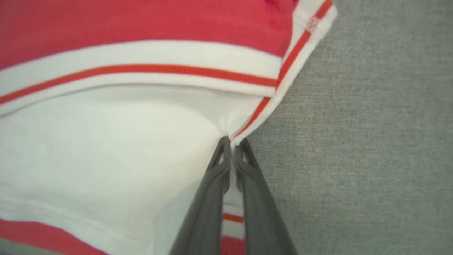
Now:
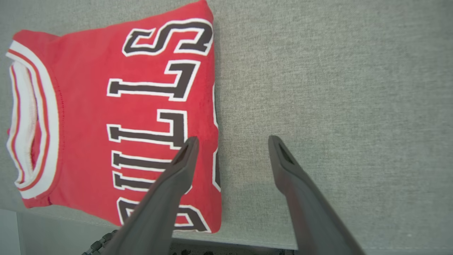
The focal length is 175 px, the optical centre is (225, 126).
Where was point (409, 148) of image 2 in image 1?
[415, 206]
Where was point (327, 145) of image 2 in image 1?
[327, 198]
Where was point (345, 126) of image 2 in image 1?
[352, 178]
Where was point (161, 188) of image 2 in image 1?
on the gripper
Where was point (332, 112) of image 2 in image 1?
[338, 159]
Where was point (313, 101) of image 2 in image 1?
[318, 143]
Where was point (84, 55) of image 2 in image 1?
out of view
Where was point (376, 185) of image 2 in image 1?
[372, 243]
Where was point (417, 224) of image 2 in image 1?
out of view
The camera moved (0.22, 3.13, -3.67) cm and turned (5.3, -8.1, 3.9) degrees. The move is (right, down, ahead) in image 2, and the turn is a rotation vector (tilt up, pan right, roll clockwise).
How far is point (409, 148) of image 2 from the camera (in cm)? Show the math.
In image 1: (415, 206)
Lens distortion: too large to triangulate
Depth: about 11.0 cm
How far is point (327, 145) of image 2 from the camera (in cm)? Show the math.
In image 1: (327, 198)
Lens distortion: small
Corrected for the turn = (327, 198) rotated by (-5.3, 8.1, -3.9) degrees = (375, 217)
Parallax in y = 217 - 145 = 72 px
Pixels from centre = 217 - 126 = 91 px
Depth = (focal length * move down - pixels from centre * move ahead) / parallax = (175 * 3.13 - 91 * (-3.67)) / 72 = (547.75 - (-333.97)) / 72 = 881.72 / 72 = 12.2 cm
